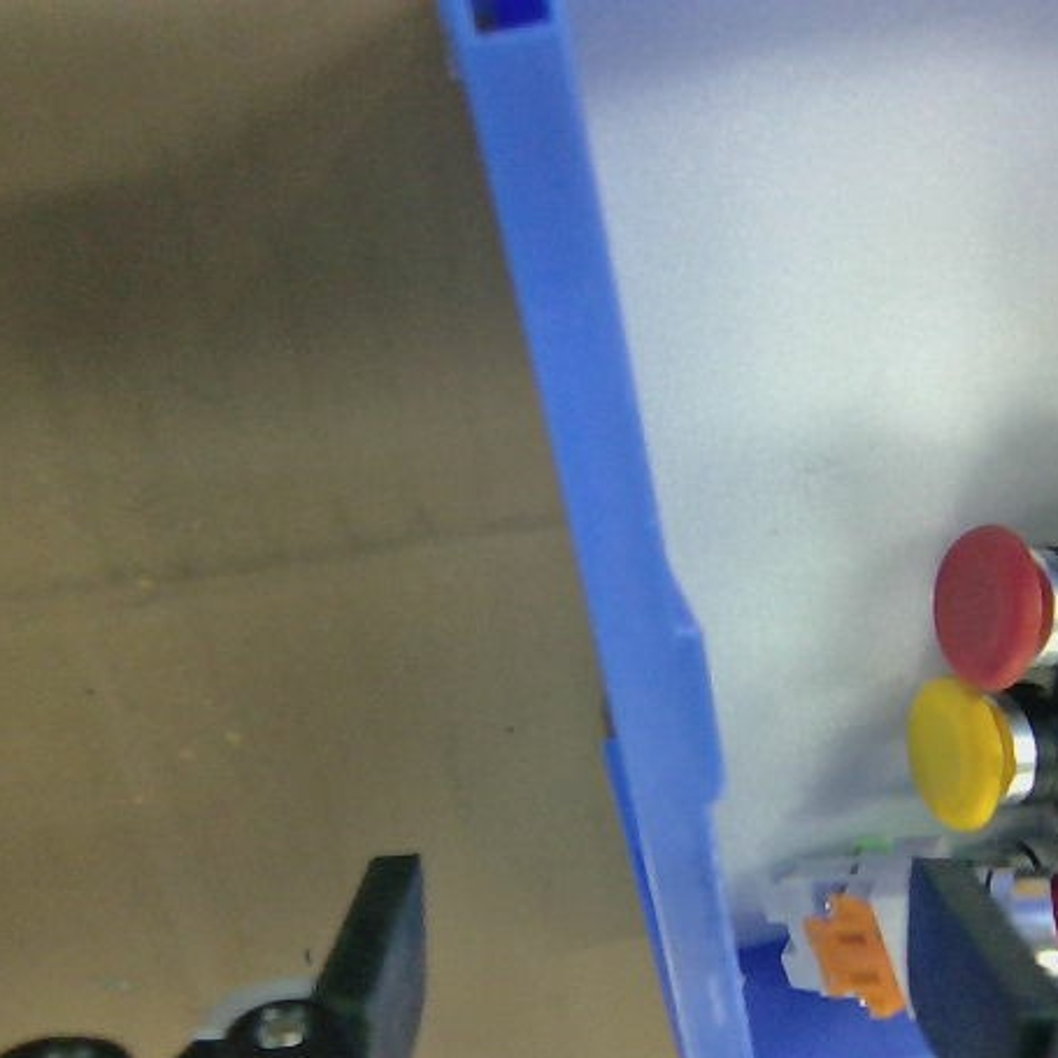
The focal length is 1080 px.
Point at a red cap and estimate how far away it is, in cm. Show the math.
Location: (994, 594)
Opposite edges: (992, 526), (992, 689)
Size in the image = 689 - 526 = 163 px
Physical size ≈ 4.0 cm
Distance from the camera = focal length * physical size / size in the image = 1080 * 4.0 / 163 = 26.5 cm
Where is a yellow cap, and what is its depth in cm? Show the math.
Location: (961, 754)
Opposite edges: (962, 682), (962, 828)
Size in the image = 828 - 682 = 146 px
Physical size ≈ 3.8 cm
Distance from the camera = focal length * physical size / size in the image = 1080 * 3.8 / 146 = 28.1 cm
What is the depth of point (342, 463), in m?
0.263
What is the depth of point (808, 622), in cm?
28.8
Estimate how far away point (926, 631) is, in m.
0.293
